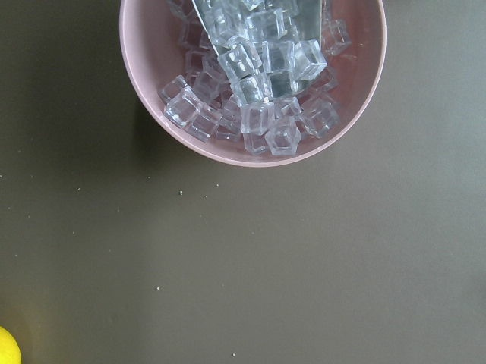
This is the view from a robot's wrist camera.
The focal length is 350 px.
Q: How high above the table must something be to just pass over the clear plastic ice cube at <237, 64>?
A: 8.9 centimetres.
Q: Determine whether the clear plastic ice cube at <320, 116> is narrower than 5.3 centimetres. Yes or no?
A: Yes.
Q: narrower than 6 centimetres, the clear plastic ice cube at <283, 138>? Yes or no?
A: Yes.
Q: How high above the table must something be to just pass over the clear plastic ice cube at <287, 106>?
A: 7.6 centimetres.
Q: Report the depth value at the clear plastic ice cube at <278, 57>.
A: 26.4 centimetres.
